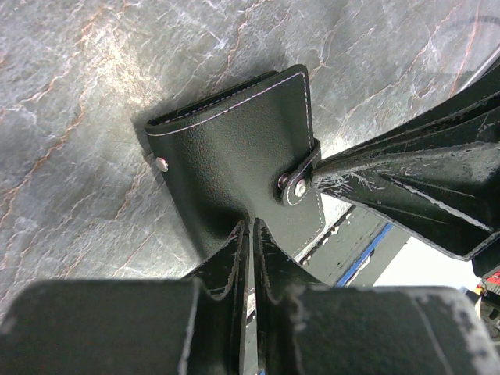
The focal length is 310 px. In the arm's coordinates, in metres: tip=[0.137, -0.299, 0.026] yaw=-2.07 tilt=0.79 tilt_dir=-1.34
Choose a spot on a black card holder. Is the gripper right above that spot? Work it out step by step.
Black card holder: at (228, 146)
Going straight down, the gripper lands at: (228, 214)
Error right in the image ~ -0.009 m
Error up in the image ~ 0.042 m
Image right, in the arm's axes = (cos(yaw), sin(yaw)) = (cos(-2.07), sin(-2.07)) = (-0.479, -0.878)
Image up, in the arm's axes = (-sin(yaw), cos(yaw)) = (0.878, -0.479)
Move = error right * image right + error up * image up = -0.009 * (-0.479, -0.878) + 0.042 * (0.878, -0.479) = (0.041, -0.012) m
Target = tip + move = (0.137, -0.299) + (0.041, -0.012) = (0.178, -0.311) m
Distance to move = sqrt(0.041**2 + (-0.012)**2) = 0.043 m
Lined up (within 0.02 m)? 0.043 >= 0.02, so no
